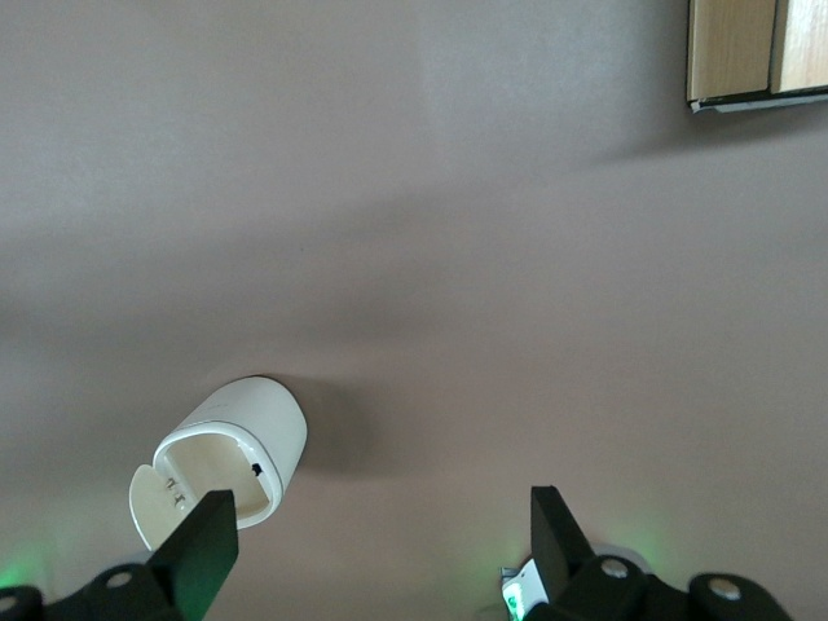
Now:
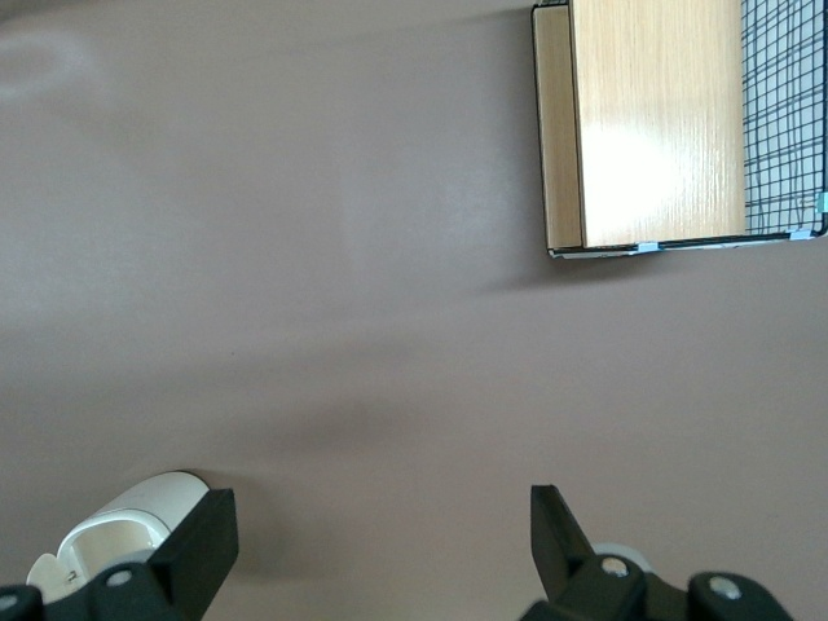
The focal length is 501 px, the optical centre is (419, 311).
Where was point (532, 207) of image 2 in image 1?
[671, 43]
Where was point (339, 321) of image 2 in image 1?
[422, 206]
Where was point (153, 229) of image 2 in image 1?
[194, 104]
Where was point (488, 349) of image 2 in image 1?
[601, 234]
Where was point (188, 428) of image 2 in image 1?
[262, 332]
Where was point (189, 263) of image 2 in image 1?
[241, 144]
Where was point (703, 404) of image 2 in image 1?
out of view
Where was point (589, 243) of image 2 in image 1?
[783, 85]
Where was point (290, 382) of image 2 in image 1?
[368, 279]
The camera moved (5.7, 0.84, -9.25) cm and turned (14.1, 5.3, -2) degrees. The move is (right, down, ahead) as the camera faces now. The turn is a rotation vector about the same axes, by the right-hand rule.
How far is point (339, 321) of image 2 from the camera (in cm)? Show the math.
Match in image 1: (422, 206)
Lens distortion: small
Without the rotation = (422, 206) rotated by (-14.1, -5.3, 2) degrees = (377, 330)
Disparity in x = 377 - 339 = 38 px
Pixels from centre = 377 - 419 = -42 px
Depth = (focal length · move right - pixels from centre · move ahead) / disparity = (501 · 5.7 - (-42) · (-9.25)) / 38 = (2855.7 - 388.5) / 38 = 2467.2 / 38 = 64.9 cm
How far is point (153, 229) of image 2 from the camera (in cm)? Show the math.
Match in image 1: (194, 104)
Lens distortion: small
Without the rotation = (194, 104) rotated by (-14.1, -5.3, 2) degrees = (159, 224)
Disparity in x = 159 - 153 = 6 px, too small to triangulate
Estimated depth ≈ 63.5 cm
